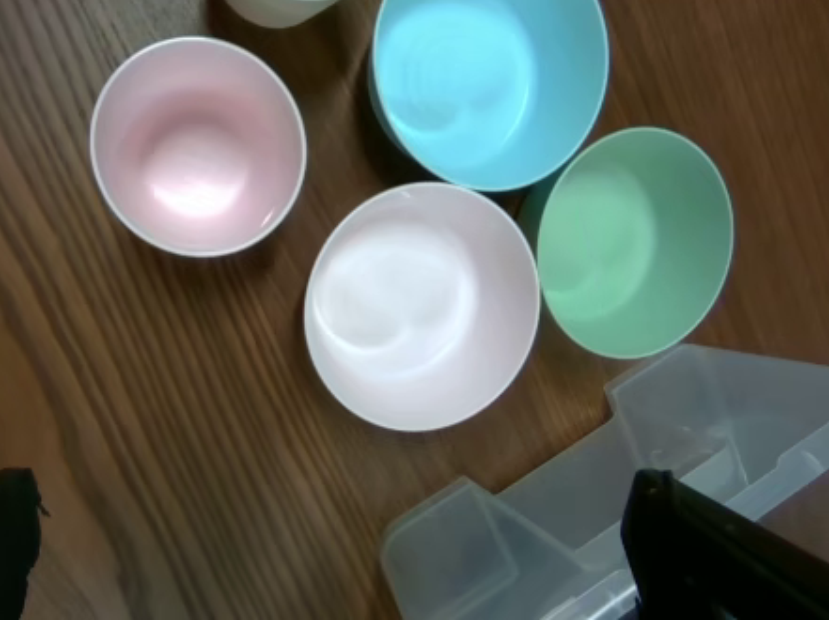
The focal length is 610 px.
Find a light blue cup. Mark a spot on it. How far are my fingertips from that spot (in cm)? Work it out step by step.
Where the fingertips would meet: at (329, 499), depth ~ 9.5 cm
Light blue cup: at (491, 55), depth ~ 32.4 cm
Ahead = object depth - fingertip depth = 32.4 - 9.5 = 22.9 cm
Right of the fingertips ~ 8.4 cm
Down from the fingertips ~ -15.5 cm
Straight-line distance = sqrt(ahead**2 + right**2 + down**2) = sqrt(22.9**2 + 8.4**2 + (-15.5)**2) = 28.9 cm
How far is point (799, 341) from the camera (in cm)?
41.0
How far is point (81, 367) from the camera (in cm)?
29.8
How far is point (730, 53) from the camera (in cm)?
36.5
